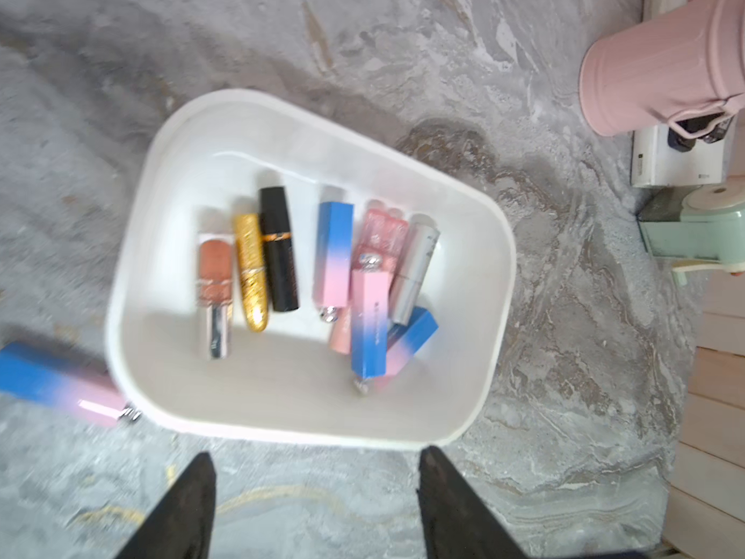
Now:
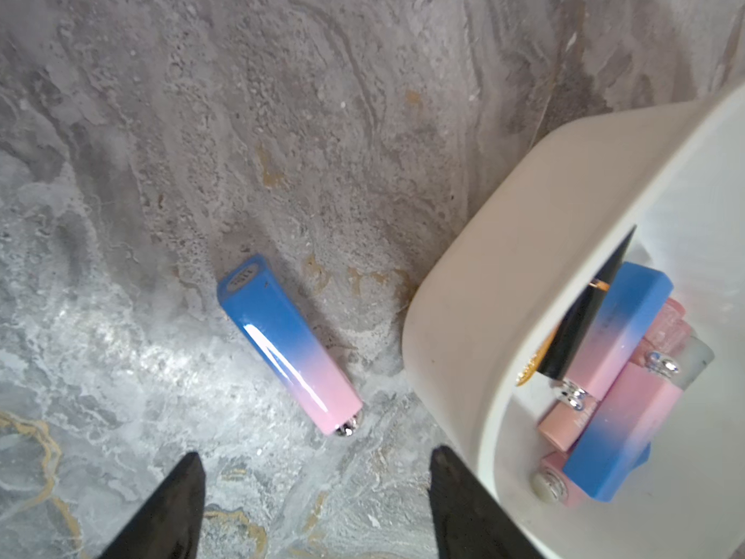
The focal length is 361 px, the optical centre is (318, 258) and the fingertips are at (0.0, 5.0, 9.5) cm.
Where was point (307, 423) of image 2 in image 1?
[119, 428]
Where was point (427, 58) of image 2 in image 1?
[65, 173]
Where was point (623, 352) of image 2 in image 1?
[343, 265]
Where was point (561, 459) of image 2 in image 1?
[349, 360]
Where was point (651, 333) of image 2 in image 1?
[368, 240]
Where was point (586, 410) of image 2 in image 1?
[345, 318]
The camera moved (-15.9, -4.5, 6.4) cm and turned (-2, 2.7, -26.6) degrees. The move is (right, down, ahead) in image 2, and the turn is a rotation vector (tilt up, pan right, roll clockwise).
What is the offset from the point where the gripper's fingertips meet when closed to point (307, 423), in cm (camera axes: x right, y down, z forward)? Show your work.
Same point in image 1: (119, 428)
Lens distortion: small
Without the rotation = (119, 428) rotated by (2, -2.7, 26.6) degrees = (45, 306)
Disparity in x = 45 - 307 = -262 px
Pixels from centre = 45 - 318 = -273 px
Depth = (focal length × move right - pixels from centre × move ahead) / disparity = (361 × (-15.9) - (-273) × 6.4) / (-262) = (-5739.9 - (-1747.2)) / (-262) = -3992.7 / (-262) = 15.2 cm
Right of the camera ≈ -0.4 cm
Down from the camera ≈ 6.5 cm
Offset = (right, down, depth) - fingertips = (-0.4, 6.5, 15.2) - (0.0, 5.0, 9.5) = (-0.4, 1.5, 5.7) cm
Between the fingers? no
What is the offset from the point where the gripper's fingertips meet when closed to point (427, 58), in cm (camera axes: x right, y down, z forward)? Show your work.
Same point in image 1: (65, 173)
Lens distortion: small
Without the rotation = (65, 173) rotated by (2, -2.7, 26.6) degrees = (107, 43)
Disparity in x = 107 - 427 = -320 px
Pixels from centre = 107 - 318 = -211 px
Depth = (focal length × move right - pixels from centre × move ahead) / disparity = (361 × (-15.9) - (-211) × 6.4) / (-320) = (-5739.9 - (-1350.4)) / (-320) = -4389.5 / (-320) = 13.7 cm
Right of the camera ≈ 4.2 cm
Down from the camera ≈ -7.1 cm
Offset = (right, down, depth) - fingertips = (4.2, -7.1, 13.7) - (0.0, 5.0, 9.5) = (4.2, -12.1, 4.2) cm
Between the fingers? no
